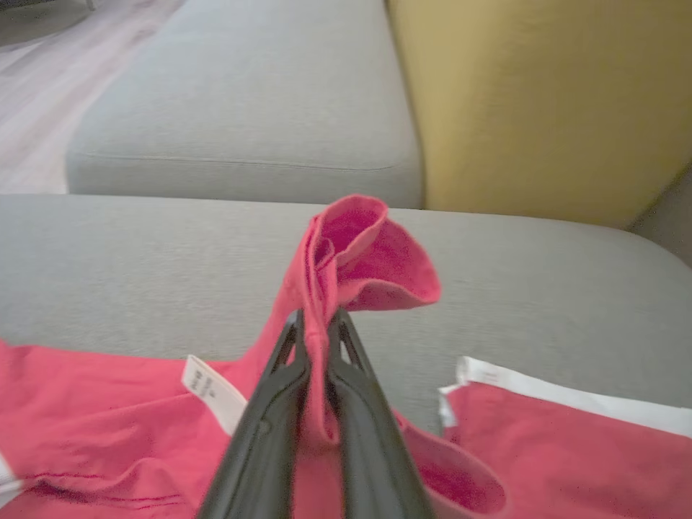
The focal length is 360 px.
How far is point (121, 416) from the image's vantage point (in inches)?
7.69

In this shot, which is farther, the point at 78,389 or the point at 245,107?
the point at 245,107

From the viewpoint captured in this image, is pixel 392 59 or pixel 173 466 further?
pixel 392 59

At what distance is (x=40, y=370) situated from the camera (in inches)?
8.78

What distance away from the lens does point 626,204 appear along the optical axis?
1.615ft

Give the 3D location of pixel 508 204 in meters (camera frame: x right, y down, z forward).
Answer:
(0.219, -0.073, 0.508)

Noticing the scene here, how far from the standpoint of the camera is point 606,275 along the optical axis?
1.121 feet

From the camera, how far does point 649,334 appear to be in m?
0.295

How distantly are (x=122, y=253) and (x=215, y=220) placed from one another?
0.318 ft

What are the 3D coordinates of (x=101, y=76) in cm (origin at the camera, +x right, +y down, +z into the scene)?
(-113.2, -85.4, 158.9)

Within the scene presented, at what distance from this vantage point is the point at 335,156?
0.519 meters

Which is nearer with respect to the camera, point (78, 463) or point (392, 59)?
point (78, 463)

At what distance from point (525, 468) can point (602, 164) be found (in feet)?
1.345

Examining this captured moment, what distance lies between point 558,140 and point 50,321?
555mm

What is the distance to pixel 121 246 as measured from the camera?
335mm

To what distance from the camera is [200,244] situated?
341 millimetres

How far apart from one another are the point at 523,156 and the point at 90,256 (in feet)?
1.631

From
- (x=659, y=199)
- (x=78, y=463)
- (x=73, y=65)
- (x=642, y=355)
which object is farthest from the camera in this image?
(x=73, y=65)

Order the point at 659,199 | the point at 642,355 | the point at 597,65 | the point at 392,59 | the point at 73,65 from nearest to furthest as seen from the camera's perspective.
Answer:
1. the point at 642,355
2. the point at 597,65
3. the point at 659,199
4. the point at 392,59
5. the point at 73,65

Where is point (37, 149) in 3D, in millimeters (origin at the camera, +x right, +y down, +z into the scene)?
(-1100, -398, 1180)

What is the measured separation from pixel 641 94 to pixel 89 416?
56.7 cm

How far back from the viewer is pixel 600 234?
0.394 m

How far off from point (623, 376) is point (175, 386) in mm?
319
